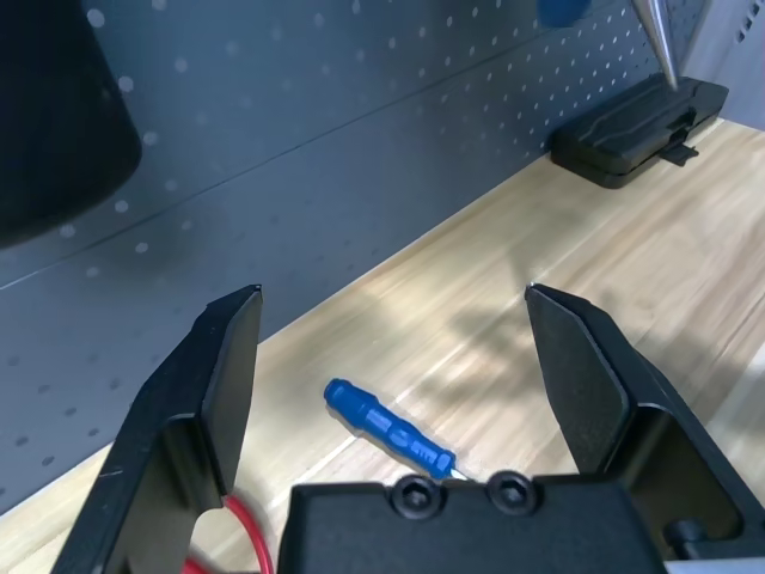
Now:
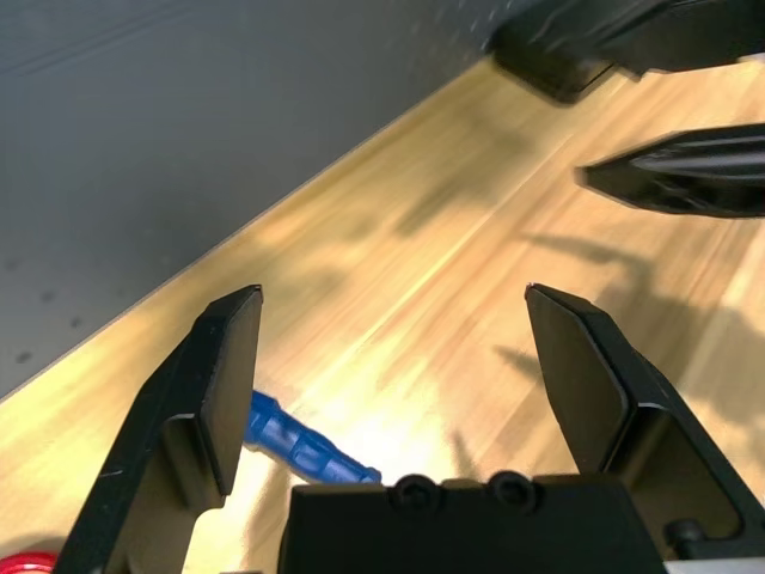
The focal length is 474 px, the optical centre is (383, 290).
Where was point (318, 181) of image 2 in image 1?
[408, 248]
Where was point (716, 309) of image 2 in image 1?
[758, 347]
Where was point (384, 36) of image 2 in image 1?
[459, 142]
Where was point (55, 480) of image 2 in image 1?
hidden
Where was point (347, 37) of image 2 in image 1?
[431, 144]
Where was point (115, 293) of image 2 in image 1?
[264, 321]
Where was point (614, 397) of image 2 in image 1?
on the gripper
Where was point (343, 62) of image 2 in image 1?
[428, 161]
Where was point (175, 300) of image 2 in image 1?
[302, 330]
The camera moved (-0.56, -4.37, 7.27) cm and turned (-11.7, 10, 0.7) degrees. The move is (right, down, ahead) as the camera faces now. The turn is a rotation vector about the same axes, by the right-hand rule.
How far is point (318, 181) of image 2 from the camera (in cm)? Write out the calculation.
Same point in image 1: (408, 248)
Lens distortion: small
With the camera's turn undone = (408, 248) rotated by (11.7, -10, -0.7) degrees = (323, 147)
Shift in y = 147 − 181 = -34 px
Pixels from centre = 147 − 290 = -143 px
Depth = (focal length × move down − pixels from centre × move ahead) ÷ shift = (474 × (-4.37) − (-143) × 7.27) ÷ (-34) = (-2071.38 − (-1039.61)) ÷ (-34) = -1031.77 ÷ (-34) = 30.3 cm
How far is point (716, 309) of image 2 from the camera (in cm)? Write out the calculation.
Same point in image 1: (758, 347)
Lens distortion: small
With the camera's turn undone = (758, 347) rotated by (11.7, -10, -0.7) degrees = (638, 245)
Shift in x = 638 − 716 = -78 px
Pixels from centre = 638 − 383 = 255 px
Depth = (focal length × move right − pixels from centre × move ahead) ÷ shift = (474 × (-0.56) − 255 × 7.27) ÷ (-78) = (-265.44 − 1853.85) ÷ (-78) = -2119.29 ÷ (-78) = 27.2 cm
